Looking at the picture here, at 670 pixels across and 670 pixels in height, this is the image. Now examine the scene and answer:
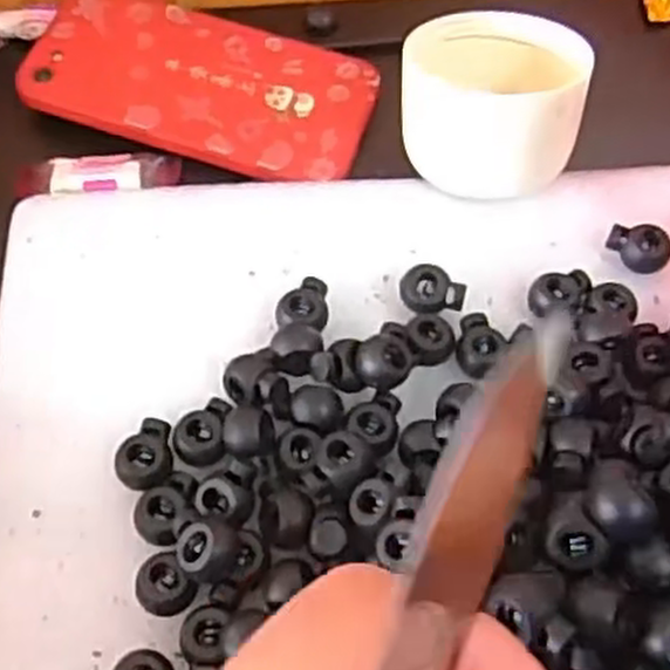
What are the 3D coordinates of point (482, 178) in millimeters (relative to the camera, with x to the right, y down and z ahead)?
(54, -58, 345)

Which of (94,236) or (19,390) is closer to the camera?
(19,390)

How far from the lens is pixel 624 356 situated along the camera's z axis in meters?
0.315

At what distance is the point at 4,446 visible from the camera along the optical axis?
302mm

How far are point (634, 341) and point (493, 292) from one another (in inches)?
2.03

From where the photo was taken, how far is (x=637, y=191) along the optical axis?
14.10 inches

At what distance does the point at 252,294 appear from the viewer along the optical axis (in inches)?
13.14

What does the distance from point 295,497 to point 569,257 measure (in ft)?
0.456

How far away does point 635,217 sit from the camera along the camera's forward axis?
35.1 centimetres

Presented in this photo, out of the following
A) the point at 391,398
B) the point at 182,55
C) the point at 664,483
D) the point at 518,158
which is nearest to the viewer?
the point at 664,483

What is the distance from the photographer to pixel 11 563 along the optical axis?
0.939 feet

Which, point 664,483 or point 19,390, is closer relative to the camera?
point 664,483

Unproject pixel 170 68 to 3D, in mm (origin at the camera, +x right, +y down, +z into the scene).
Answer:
(-68, -110, 378)

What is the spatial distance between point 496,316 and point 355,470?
86mm

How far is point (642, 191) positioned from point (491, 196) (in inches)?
2.37

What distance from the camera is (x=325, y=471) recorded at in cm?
28.0

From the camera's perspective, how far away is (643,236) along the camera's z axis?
33.6cm

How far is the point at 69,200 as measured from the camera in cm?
35.2

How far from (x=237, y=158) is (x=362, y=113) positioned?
0.189ft

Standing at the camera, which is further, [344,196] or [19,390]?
[344,196]

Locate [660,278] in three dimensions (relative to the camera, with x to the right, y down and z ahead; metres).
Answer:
(0.117, -0.021, 0.337)

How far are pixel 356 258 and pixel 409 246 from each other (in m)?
0.020

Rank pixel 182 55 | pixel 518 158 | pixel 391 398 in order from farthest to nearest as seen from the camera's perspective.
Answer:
pixel 182 55, pixel 518 158, pixel 391 398
